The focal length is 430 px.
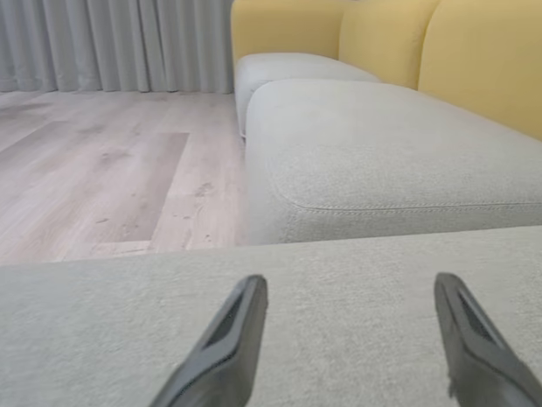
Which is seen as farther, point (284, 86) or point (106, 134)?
point (106, 134)

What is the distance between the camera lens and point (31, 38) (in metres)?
3.381

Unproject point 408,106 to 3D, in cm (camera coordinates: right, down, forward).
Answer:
(33.2, -23.6, 102.2)

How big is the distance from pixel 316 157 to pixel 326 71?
50.62 inches

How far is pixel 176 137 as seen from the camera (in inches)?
87.34

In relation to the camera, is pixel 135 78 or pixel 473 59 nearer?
pixel 473 59

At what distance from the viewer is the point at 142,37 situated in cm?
342.9

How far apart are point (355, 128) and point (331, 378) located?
609 millimetres

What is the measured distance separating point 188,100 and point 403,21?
184.2 centimetres

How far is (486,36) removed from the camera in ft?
3.587

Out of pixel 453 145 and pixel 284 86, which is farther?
pixel 284 86

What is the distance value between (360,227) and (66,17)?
11.372 feet

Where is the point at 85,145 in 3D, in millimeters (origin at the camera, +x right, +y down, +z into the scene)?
(-804, -246, 2085)

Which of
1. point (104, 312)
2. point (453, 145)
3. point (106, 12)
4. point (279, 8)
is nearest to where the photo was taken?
point (104, 312)

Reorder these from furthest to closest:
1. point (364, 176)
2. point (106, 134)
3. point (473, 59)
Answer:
point (106, 134) → point (473, 59) → point (364, 176)

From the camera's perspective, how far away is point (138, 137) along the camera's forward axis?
221.3cm

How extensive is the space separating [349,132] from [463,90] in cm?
67.3

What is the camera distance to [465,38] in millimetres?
1208

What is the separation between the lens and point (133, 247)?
1.156 metres

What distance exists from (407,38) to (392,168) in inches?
47.90

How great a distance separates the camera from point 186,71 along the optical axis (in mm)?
3523

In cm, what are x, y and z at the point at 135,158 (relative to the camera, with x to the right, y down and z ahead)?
(-53.5, -17.4, 188.3)

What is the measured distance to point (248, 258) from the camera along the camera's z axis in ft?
1.017
